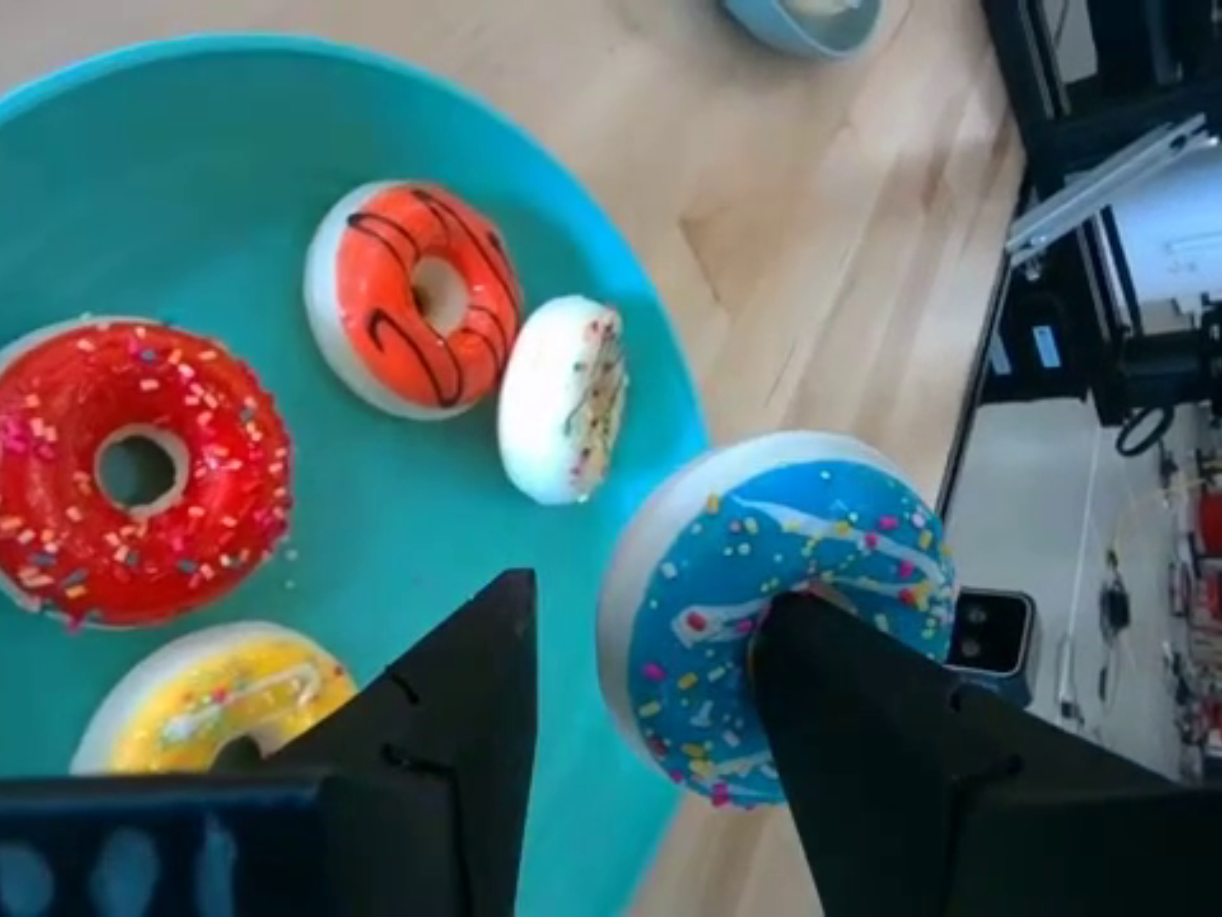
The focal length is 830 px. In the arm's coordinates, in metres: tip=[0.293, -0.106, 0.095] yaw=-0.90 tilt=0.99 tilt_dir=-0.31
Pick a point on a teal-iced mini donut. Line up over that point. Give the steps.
Teal-iced mini donut: pixel (711, 566)
Spot straight below the gripper: (333, 600)
Error right in the image: about -0.012 m (measured in the arm's xy plane; from this camera angle, the point appears right of the landing spot)
Error up in the image: about 0.006 m
Image right, in the arm's axes = (cos(yaw), sin(yaw)) = (cos(-0.90), sin(-0.90)) = (0.622, -0.783)
Image up, in the arm's axes = (-sin(yaw), cos(yaw)) = (0.783, 0.622)
Move = error right * image right + error up * image up = -0.012 * (0.622, -0.783) + 0.006 * (0.783, 0.622) = (-0.003, 0.013) m
Target = tip + move = (0.293, -0.106) + (-0.003, 0.013) = (0.290, -0.093) m
Length of the move = sqrt((-0.003)^2 + 0.013^2) = 0.013 m
Lined up to begin with (within 0.02 m)? 0.013 < 0.02, so yes
